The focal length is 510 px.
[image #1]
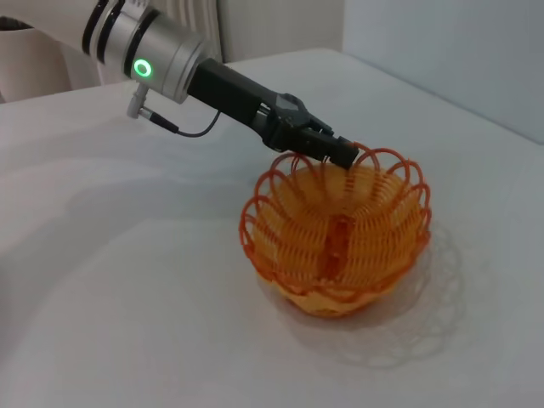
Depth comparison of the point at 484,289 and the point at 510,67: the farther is the point at 510,67.
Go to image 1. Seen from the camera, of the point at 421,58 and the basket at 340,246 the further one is the point at 421,58.
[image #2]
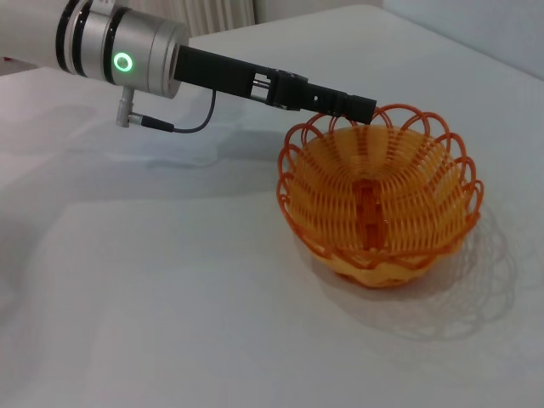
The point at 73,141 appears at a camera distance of 47.2 centimeters.
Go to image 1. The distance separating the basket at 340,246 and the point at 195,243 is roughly 10.5 centimeters.
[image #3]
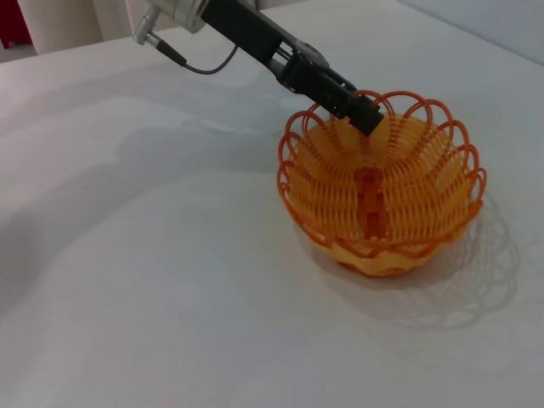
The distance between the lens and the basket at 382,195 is 34.0 centimeters.
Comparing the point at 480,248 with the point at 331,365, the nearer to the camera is the point at 331,365.
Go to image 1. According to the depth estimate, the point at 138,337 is 30.2 centimeters from the camera.
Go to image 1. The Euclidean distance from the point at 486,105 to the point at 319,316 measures 33.6 centimeters.
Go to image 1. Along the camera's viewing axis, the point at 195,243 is 37.6 centimeters out.
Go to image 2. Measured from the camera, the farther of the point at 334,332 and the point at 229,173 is the point at 229,173.
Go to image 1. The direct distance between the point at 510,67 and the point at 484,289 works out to 26.5 centimeters.
